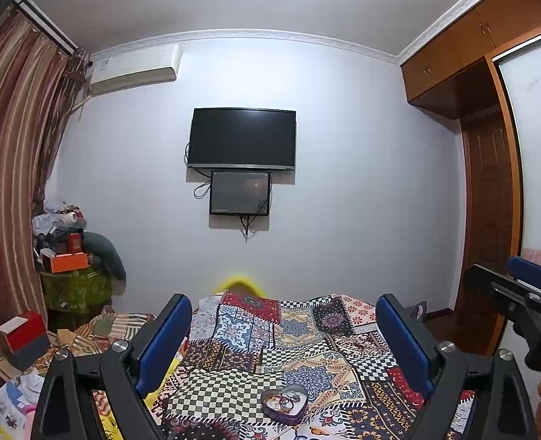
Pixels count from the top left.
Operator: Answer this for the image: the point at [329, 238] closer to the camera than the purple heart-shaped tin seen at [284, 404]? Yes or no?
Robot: No
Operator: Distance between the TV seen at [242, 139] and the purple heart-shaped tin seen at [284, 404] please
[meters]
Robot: About 1.50 m
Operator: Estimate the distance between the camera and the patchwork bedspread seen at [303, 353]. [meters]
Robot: About 0.61 m
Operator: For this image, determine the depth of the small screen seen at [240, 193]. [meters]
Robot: About 1.55 m
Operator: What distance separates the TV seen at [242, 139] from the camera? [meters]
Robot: About 1.54 m
